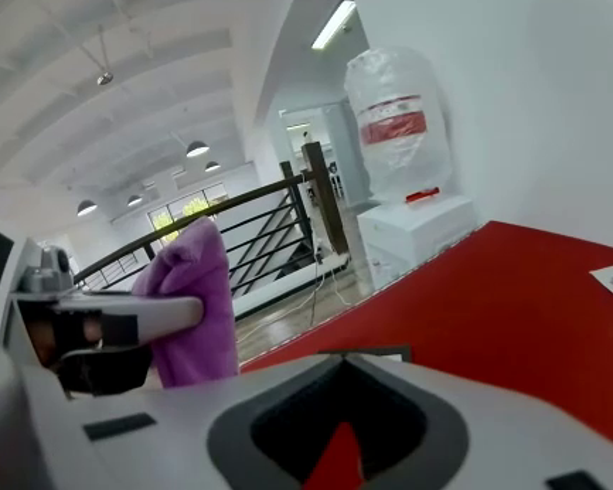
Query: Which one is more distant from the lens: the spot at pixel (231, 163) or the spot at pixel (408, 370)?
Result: spot at pixel (231, 163)
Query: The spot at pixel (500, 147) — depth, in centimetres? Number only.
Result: 42.2
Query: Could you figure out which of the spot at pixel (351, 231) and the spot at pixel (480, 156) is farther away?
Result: spot at pixel (351, 231)
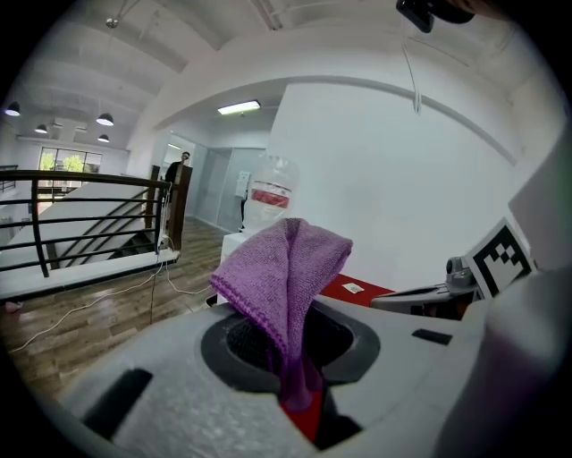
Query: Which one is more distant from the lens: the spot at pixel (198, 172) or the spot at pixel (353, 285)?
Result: spot at pixel (198, 172)
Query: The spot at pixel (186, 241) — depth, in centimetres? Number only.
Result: 233.5
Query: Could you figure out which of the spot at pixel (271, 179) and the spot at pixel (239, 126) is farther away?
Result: spot at pixel (239, 126)
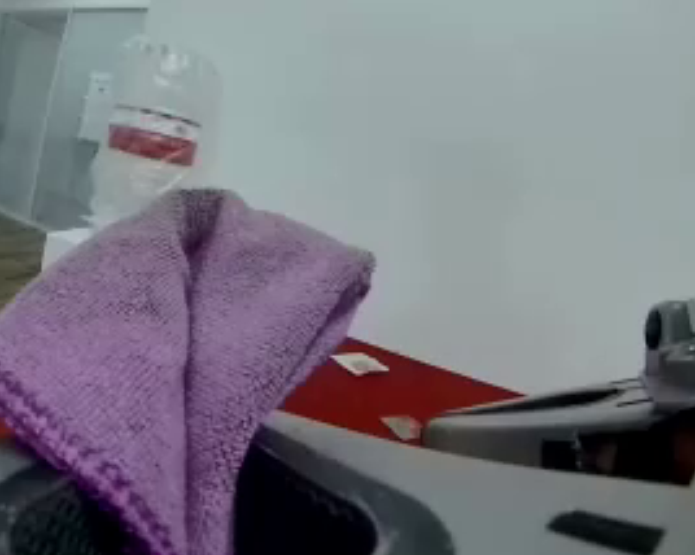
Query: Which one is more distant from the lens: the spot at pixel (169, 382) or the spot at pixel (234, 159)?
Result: spot at pixel (234, 159)
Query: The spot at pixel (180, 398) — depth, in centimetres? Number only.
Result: 8.1
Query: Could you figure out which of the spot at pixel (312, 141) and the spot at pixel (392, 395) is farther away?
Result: spot at pixel (312, 141)
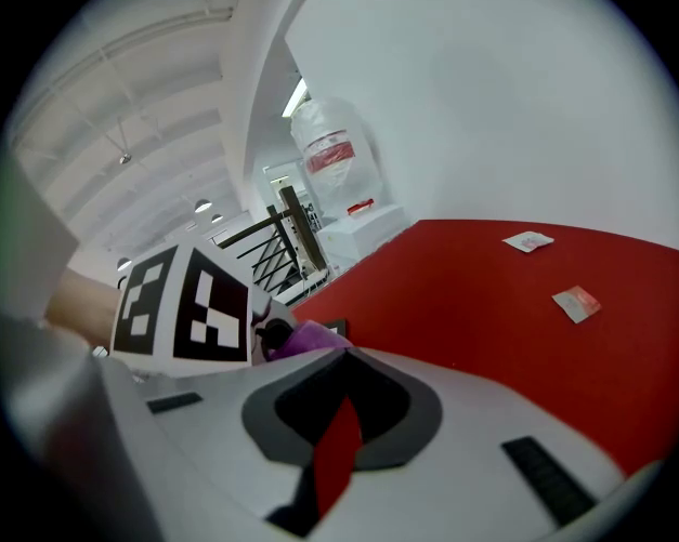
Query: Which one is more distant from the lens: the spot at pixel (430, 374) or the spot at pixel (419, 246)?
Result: spot at pixel (419, 246)
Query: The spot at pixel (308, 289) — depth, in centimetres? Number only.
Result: 219.7
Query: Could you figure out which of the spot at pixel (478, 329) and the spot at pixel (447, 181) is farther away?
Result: spot at pixel (447, 181)
